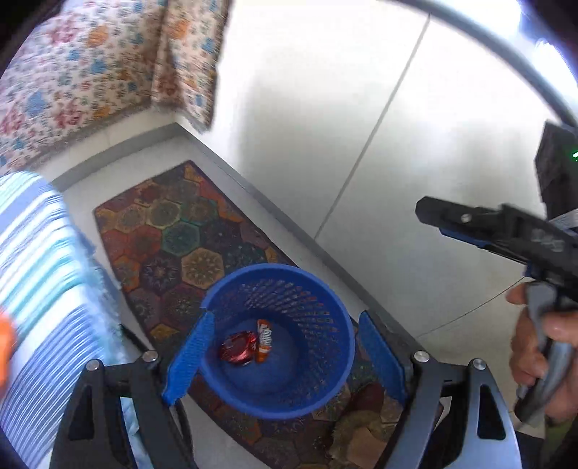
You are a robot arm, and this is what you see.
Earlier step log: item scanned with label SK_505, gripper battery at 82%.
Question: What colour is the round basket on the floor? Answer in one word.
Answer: Blue

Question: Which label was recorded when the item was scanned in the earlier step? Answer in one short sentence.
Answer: The item's recorded label was SK_505.

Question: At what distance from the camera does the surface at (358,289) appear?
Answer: approximately 60.7 cm

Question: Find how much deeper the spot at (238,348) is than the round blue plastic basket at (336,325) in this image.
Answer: approximately 9.1 cm

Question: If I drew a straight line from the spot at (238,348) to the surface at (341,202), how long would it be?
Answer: approximately 40.2 cm

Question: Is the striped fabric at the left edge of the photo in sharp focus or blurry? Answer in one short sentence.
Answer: The striped fabric is blurry.

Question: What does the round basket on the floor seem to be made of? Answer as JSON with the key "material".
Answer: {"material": "plastic"}

